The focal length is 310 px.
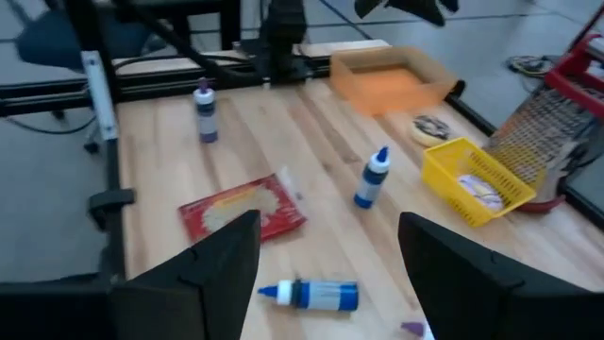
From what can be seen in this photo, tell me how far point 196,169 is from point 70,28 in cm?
139.7

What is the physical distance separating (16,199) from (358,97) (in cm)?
153.7

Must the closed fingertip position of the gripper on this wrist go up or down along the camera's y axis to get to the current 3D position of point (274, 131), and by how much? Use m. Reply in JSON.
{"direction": "up", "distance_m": 0.099}

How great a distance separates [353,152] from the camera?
0.592 meters

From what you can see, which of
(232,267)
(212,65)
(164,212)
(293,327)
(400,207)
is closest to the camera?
(232,267)

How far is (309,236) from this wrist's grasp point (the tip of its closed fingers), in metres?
0.349

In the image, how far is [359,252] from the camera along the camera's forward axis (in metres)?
0.441

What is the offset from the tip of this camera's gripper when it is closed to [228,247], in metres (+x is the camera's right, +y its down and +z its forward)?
(-0.029, 0.000, -0.034)

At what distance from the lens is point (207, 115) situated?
0.523 meters

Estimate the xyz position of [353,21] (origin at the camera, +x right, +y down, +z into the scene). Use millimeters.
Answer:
(601, -1779, 3590)

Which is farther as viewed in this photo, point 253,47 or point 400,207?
point 253,47

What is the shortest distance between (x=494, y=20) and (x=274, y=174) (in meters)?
4.956

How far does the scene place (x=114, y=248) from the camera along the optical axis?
40.1 centimetres

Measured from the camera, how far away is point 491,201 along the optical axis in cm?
48.7

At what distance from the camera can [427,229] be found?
3.48 inches

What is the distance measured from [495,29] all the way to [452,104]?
164.44 inches

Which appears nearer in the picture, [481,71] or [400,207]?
[400,207]

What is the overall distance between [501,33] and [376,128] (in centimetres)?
430.3

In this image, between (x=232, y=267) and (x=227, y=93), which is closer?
(x=232, y=267)

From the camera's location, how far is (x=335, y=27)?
3412 millimetres

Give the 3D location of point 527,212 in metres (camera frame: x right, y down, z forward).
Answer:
(0.396, 0.072, 0.534)

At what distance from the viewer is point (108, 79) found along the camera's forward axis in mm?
567

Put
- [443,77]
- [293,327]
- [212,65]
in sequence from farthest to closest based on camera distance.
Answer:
[443,77], [212,65], [293,327]

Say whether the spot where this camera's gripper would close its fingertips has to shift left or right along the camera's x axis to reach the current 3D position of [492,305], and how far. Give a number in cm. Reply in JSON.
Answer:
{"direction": "right", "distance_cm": 2.8}

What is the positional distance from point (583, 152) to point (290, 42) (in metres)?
0.567

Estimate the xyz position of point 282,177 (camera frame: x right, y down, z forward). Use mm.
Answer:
(-34, 8, 522)

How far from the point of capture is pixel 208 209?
0.445m
